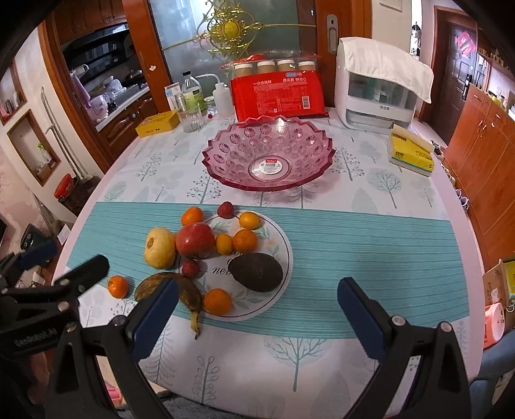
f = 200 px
Carrying the brown banana to the white plate @ (280, 238) means a horizontal move to the right in the frame.
Carrying the tissue pack to the white plate @ (280, 238) means a horizontal move to the left in the frame.
Along the image's vertical axis, the yellow pear is displaced from the tissue pack in this direction: down.
compared to the white plate @ (280, 238), the loose orange @ (117, 286) is more to the left in this shot.
To place the red apple at the white plate @ (280, 238), the robot would have to move it horizontally to the right in the image.
If the yellow pear were picked up and set down at the avocado, it would have traveled across the image to the right.
